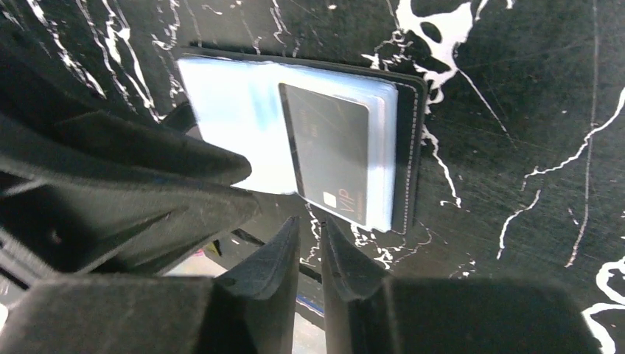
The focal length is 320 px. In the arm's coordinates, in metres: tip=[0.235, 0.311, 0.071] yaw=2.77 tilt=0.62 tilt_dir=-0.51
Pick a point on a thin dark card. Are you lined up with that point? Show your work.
Thin dark card: at (326, 119)
Spot straight below the gripper: (354, 169)
Gap right in the picture ≈ -0.018 m
Gap up in the picture ≈ 0.025 m
Picture right, in the arm's axes = (cos(yaw), sin(yaw)) = (cos(2.77), sin(2.77)) = (-0.932, 0.363)
Picture up, in the arm's axes = (-sin(yaw), cos(yaw)) = (-0.363, -0.932)
Move = gap right × picture right + gap up × picture up = -0.018 × (-0.932, 0.363) + 0.025 × (-0.363, -0.932) = (0.008, -0.030) m
New position = tip + move = (0.235, 0.311) + (0.008, -0.030) = (0.243, 0.281) m
Length of the move = √(0.008² + (-0.030)²) = 0.031 m
Lined up (within 0.02 m)? 0.031 ≥ 0.02, so no
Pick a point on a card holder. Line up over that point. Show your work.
Card holder: at (261, 96)
Spot straight below the gripper: (354, 169)
Gap right in the picture ≈ -0.062 m
Gap up in the picture ≈ 0.024 m
Picture right, in the arm's axes = (cos(yaw), sin(yaw)) = (cos(2.77), sin(2.77)) = (-0.932, 0.363)
Picture up, in the arm's axes = (-sin(yaw), cos(yaw)) = (-0.363, -0.932)
Move = gap right × picture right + gap up × picture up = -0.062 × (-0.932, 0.363) + 0.024 × (-0.363, -0.932) = (0.049, -0.045) m
New position = tip + move = (0.235, 0.311) + (0.049, -0.045) = (0.284, 0.266) m
Length of the move = √(0.049² + (-0.045)²) = 0.067 m
Lined up before moving (within 0.02 m)? 0.067 ≥ 0.02, so no
